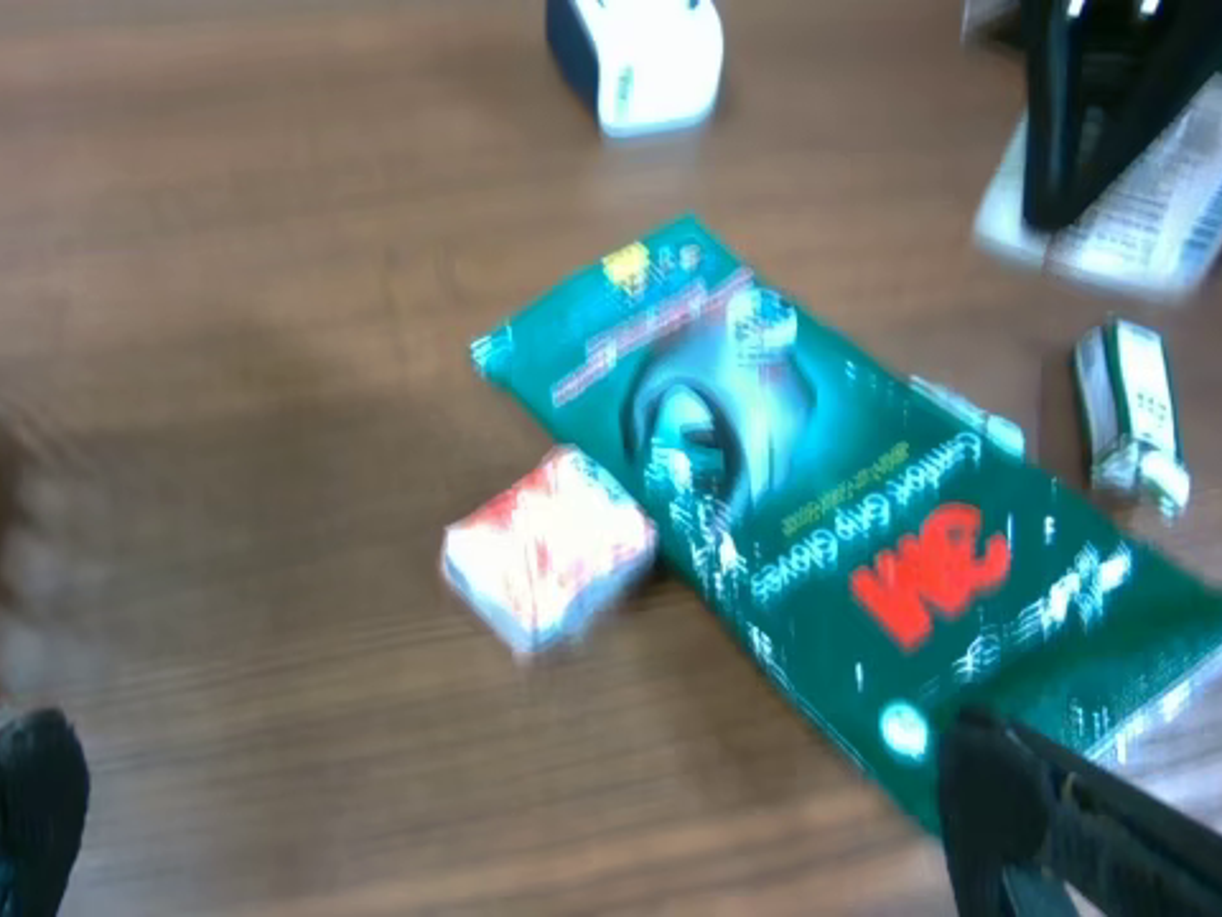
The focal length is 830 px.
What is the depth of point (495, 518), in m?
0.323
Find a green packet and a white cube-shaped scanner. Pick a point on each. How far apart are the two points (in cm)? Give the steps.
Green packet: pixel (927, 587), depth ≈ 29.0 cm
White cube-shaped scanner: pixel (632, 47), depth ≈ 50.4 cm
Difference across the image ≈ 30.7 cm
Depth difference = 50.4 - 29.0 = 21.4 cm
Distance = sqrt(difference across the image^2 + depth difference^2) = sqrt(30.7^2 + 21.4^2) = 37.4 cm
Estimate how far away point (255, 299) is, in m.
0.431
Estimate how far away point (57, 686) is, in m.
0.298
